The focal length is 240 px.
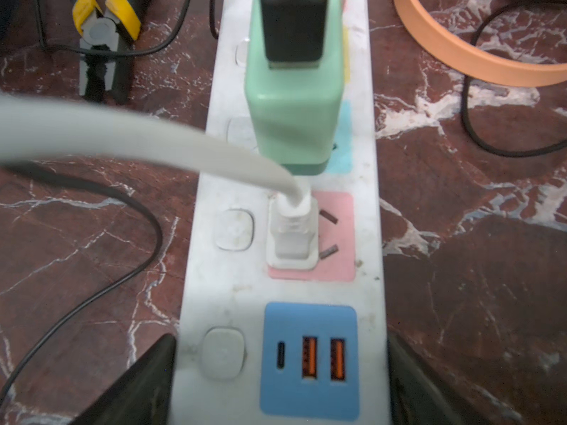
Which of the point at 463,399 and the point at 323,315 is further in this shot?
the point at 323,315

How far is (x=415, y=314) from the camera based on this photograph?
11.8cm

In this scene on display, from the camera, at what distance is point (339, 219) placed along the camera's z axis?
0.312 ft

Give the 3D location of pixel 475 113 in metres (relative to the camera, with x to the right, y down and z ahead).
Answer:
(0.113, -0.054, 0.143)

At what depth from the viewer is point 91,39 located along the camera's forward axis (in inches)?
5.67

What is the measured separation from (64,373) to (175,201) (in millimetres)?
94

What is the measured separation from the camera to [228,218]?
3.84 inches

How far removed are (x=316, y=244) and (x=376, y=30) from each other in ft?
0.497

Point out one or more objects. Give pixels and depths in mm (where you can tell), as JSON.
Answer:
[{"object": "mint-green cube adapter", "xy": [293, 101], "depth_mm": 60}, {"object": "flat white plug", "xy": [291, 235]}, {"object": "pink socket", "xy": [339, 235], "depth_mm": 94}]

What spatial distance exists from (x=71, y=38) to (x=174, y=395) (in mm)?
224

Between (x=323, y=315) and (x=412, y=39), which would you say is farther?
(x=412, y=39)

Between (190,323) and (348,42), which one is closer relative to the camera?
(190,323)

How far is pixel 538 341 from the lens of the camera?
11.4 cm

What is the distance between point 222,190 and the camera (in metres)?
0.102

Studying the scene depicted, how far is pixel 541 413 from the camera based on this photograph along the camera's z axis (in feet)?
0.352

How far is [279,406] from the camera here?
8.1cm

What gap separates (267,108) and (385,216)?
0.093 m

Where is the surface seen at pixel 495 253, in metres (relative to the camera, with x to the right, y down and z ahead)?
(0.107, 0.019, 0.123)
